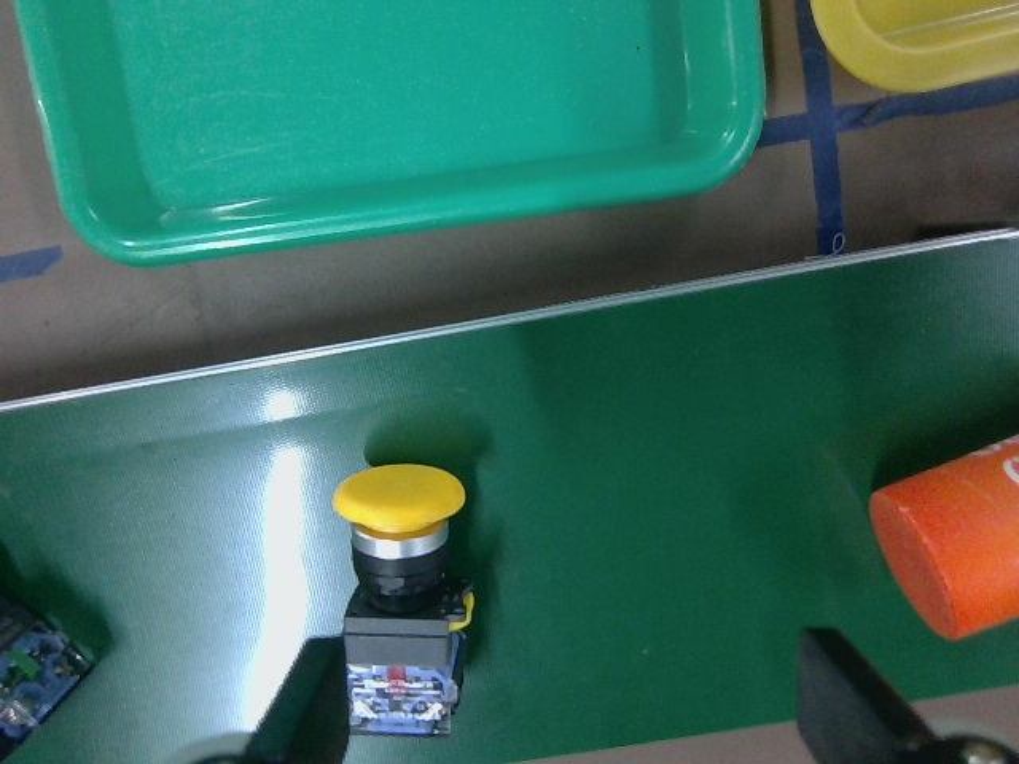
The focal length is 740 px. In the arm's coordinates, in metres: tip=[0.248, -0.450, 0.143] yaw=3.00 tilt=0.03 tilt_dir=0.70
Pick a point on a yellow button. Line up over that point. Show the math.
Yellow button: at (394, 497)
Spot straight below the gripper: (554, 527)
Offset right in the picture ≈ -0.048 m
Offset up in the picture ≈ 0.016 m
Picture right, in the arm's axes = (cos(yaw), sin(yaw)) = (cos(3.00), sin(3.00)) = (-0.990, 0.141)
Picture up, in the arm's axes = (-sin(yaw), cos(yaw)) = (-0.141, -0.990)
Move = offset right × picture right + offset up × picture up = -0.048 × (-0.990, 0.141) + 0.016 × (-0.141, -0.990) = (0.045, -0.023) m
Target = tip + move = (0.248, -0.450) + (0.045, -0.023) = (0.293, -0.473) m
Distance to move = √(0.045² + (-0.023)²) = 0.051 m
Lined up before moving (within 0.02 m)? 0.051 ≥ 0.02, so no
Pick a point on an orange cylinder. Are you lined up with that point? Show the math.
Orange cylinder: at (946, 524)
Spot straight below the gripper: (554, 527)
Offset right in the picture ≈ 0.105 m
Offset up in the picture ≈ 0.012 m
Picture right, in the arm's axes = (cos(yaw), sin(yaw)) = (cos(3.00), sin(3.00)) = (-0.990, 0.141)
Picture up, in the arm's axes = (-sin(yaw), cos(yaw)) = (-0.141, -0.990)
Move = offset right × picture right + offset up × picture up = 0.105 × (-0.990, 0.141) + 0.012 × (-0.141, -0.990) = (-0.106, 0.003) m
Target = tip + move = (0.248, -0.450) + (-0.106, 0.003) = (0.142, -0.447) m
Distance to move = √((-0.106)² + 0.003²) = 0.106 m
Lined up (within 0.02 m)? 0.106 ≥ 0.02, so no
